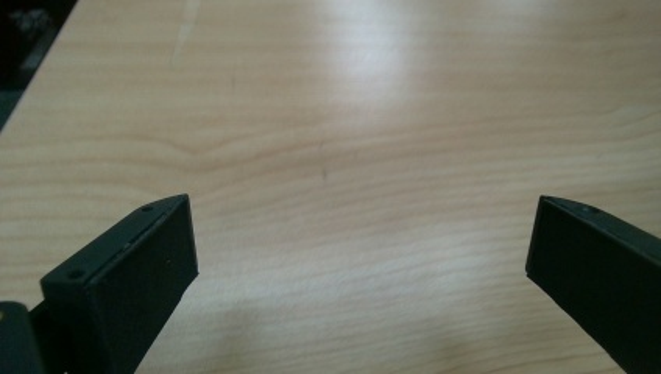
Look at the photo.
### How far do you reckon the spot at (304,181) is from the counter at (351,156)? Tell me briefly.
Around 25 mm.

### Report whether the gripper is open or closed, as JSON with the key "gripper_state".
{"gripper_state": "open"}

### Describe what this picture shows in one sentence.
Two black gripper fingers are held apart over a bare, light wood-grain surface with soft light reflecting off it.

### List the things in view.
two black gripper fingers, wood-grain tabletop

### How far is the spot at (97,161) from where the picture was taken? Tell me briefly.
Roughly 149 mm.

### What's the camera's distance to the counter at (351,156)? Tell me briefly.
Approximately 156 mm.

